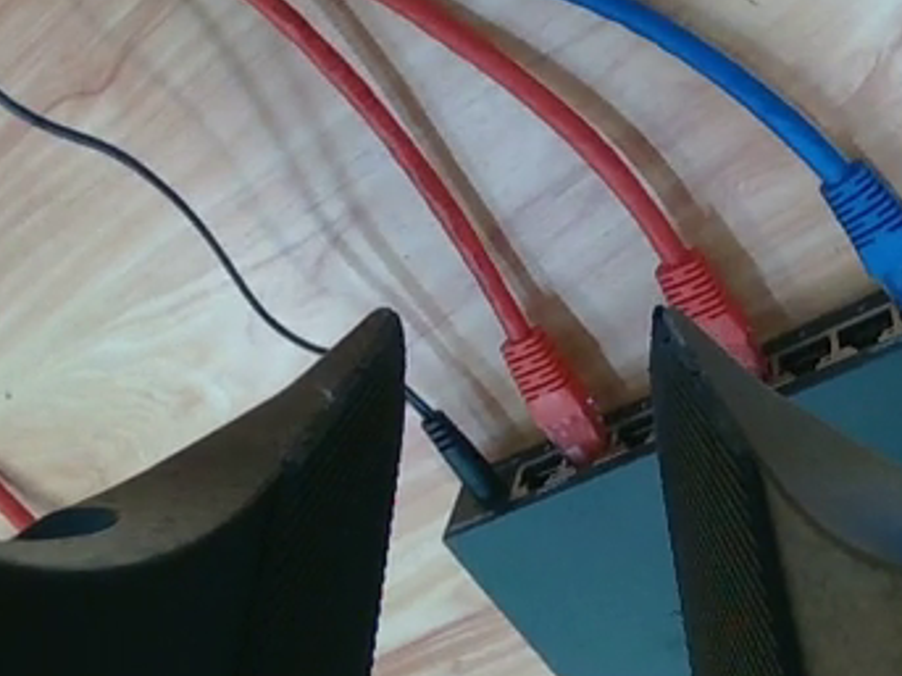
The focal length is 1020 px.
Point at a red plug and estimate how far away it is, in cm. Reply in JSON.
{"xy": [561, 406], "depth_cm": 23.8}
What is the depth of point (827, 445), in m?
0.097
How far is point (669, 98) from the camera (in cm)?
21.8
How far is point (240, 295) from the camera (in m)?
0.261
